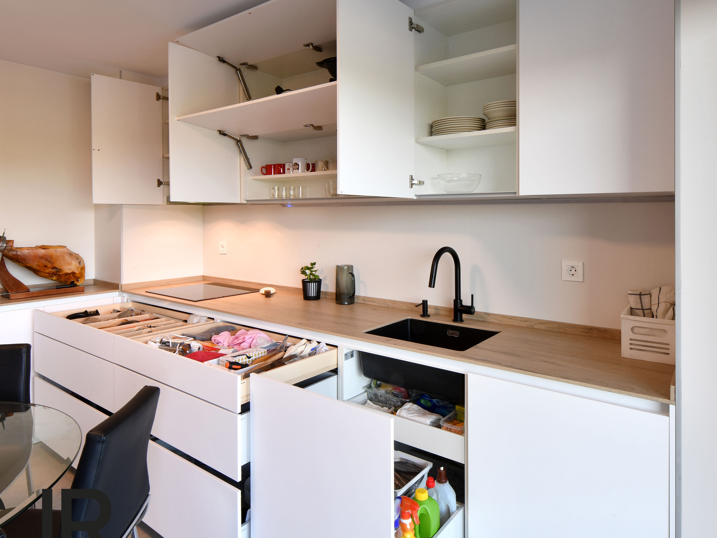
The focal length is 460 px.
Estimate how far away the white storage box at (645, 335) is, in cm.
171.5
